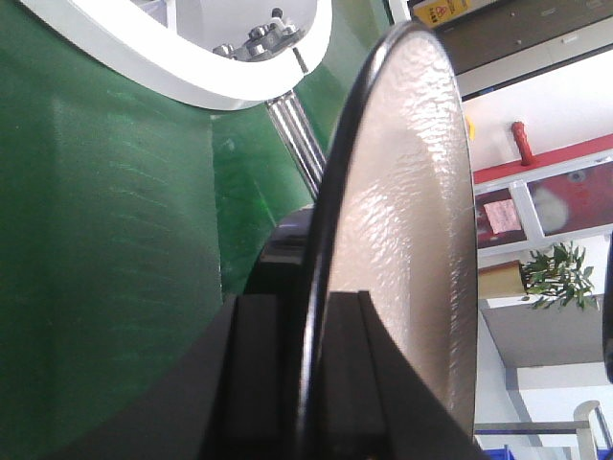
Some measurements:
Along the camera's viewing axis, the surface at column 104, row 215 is 0.341 metres out.
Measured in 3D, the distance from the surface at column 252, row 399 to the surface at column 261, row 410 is 0.003 metres.
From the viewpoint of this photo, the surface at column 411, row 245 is 0.219 metres away.
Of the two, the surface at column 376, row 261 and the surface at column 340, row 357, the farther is the surface at column 376, row 261.
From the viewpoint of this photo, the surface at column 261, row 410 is 0.078 metres away.
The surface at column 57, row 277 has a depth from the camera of 0.299 metres.
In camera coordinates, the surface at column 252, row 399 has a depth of 0.080 metres.
